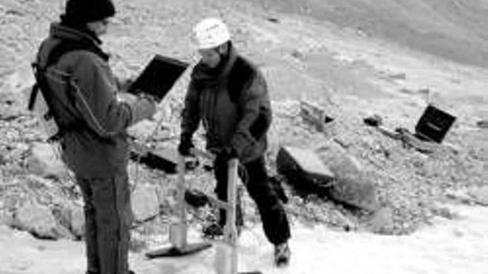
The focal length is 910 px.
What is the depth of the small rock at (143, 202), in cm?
812.5
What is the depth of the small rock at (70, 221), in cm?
767.6
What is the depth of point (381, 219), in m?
9.672
